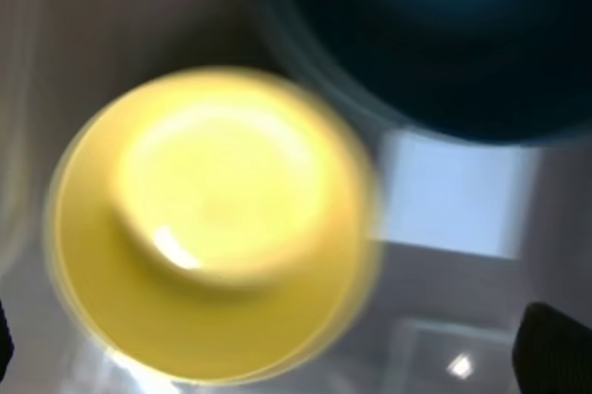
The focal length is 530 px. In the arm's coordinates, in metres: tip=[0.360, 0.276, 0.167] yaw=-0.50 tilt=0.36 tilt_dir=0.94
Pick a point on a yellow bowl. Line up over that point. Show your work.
Yellow bowl: at (210, 218)
Spot straight below the gripper: (239, 202)
Error right in the picture ≈ -0.014 m
Error up in the picture ≈ -0.008 m
Picture right, in the arm's axes = (cos(yaw), sin(yaw)) = (cos(-0.50), sin(-0.50)) = (0.878, -0.479)
Picture up, in the arm's axes = (-sin(yaw), cos(yaw)) = (0.479, 0.878)
Move = error right × picture right + error up × picture up = -0.014 × (0.878, -0.479) + (-0.008) × (0.479, 0.878) = (-0.016, 0.000) m
New position = tip + move = (0.360, 0.276) + (-0.016, 0.000) = (0.344, 0.276) m
Distance to move = √((-0.016)² + 0.000²) = 0.016 m
Lined up before the move (within 0.02 m)? 0.016 < 0.02, so yes
